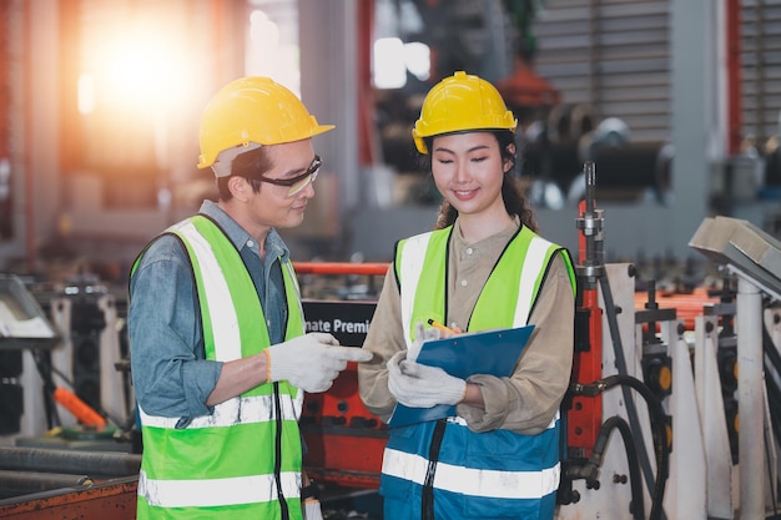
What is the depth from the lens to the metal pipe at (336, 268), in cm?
388.1
